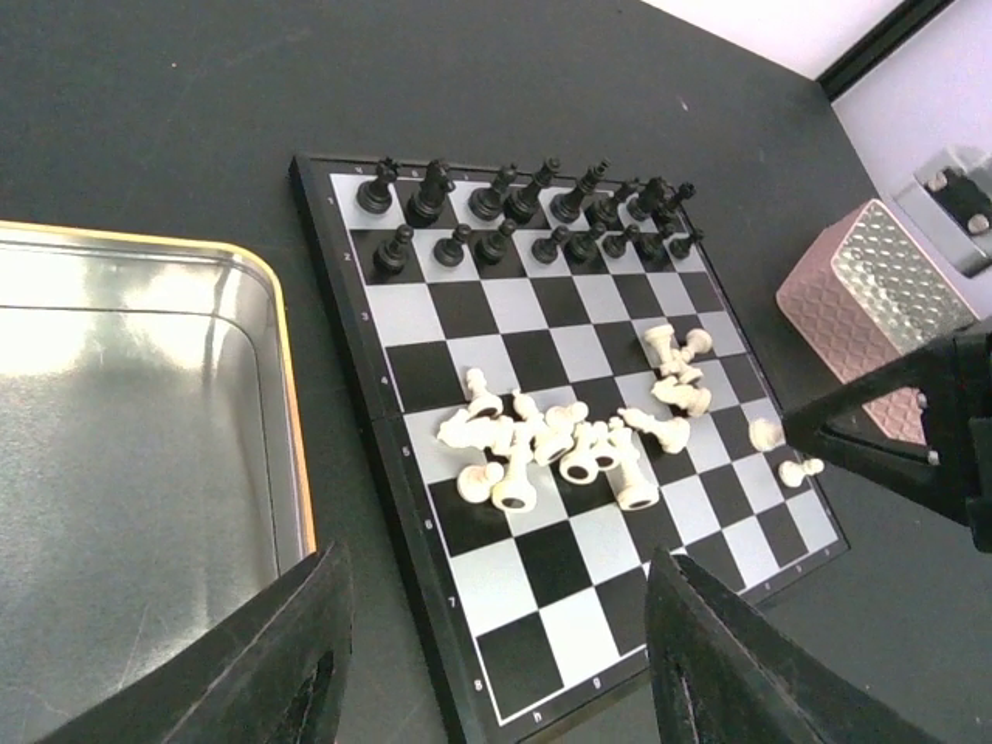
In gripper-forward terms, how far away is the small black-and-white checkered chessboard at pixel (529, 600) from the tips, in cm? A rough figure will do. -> 12 centimetres
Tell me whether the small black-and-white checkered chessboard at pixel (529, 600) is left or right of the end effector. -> right
